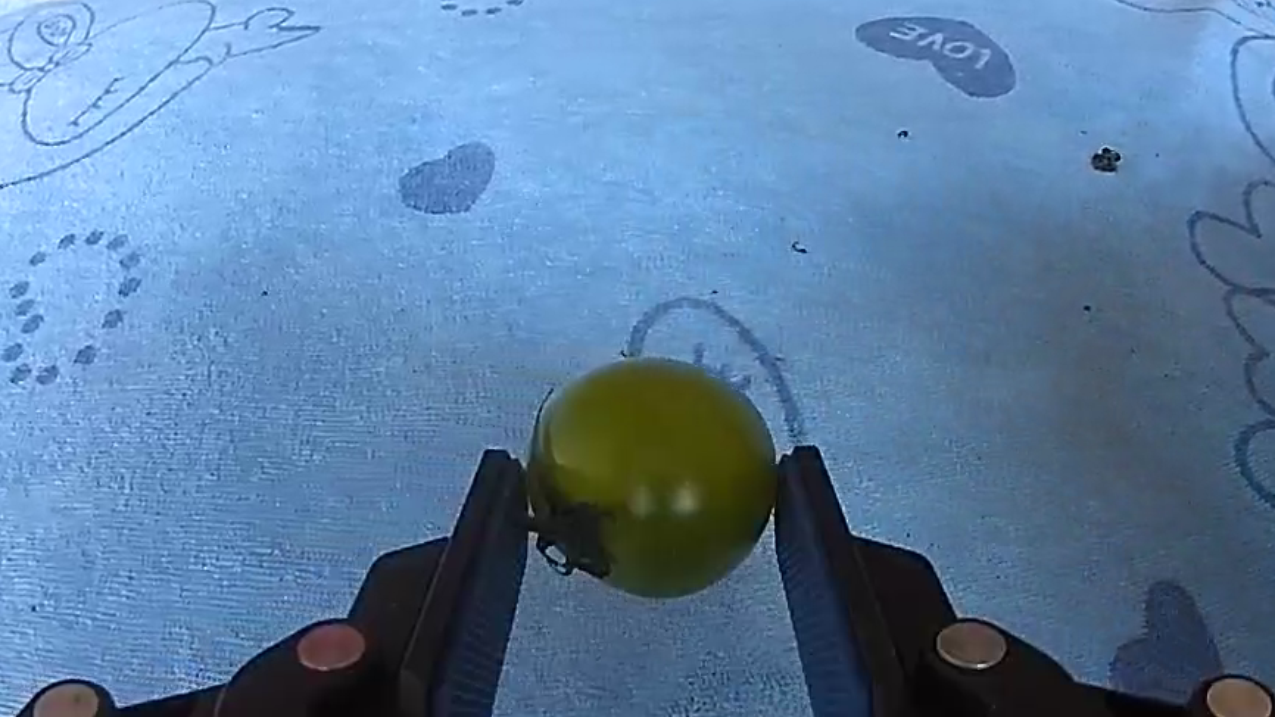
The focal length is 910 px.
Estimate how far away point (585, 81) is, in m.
0.342
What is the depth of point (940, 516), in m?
0.195
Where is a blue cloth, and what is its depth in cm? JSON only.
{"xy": [164, 304], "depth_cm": 23.7}
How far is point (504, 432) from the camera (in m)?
0.213
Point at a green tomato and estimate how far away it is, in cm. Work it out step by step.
Pixel: (647, 457)
Opposite edges: (529, 477), (773, 477)
Span in the image = 773 - 529 = 244 px
Physical span ≈ 3.3 cm
Distance from the camera = focal length * physical span / span in the image = 910 * 3.3 / 244 = 12.3 cm
